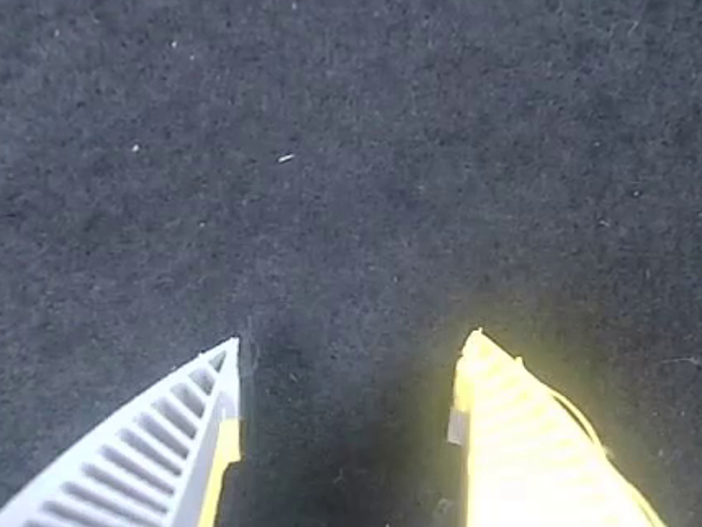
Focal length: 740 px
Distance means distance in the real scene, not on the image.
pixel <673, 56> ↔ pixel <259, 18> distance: 0.08 meters
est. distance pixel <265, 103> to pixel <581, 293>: 0.07 meters
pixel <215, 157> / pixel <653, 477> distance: 0.11 meters
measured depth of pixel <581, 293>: 0.15 meters
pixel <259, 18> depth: 0.13 meters
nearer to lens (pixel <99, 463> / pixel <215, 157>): pixel <99, 463>
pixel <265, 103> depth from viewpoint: 0.13 meters
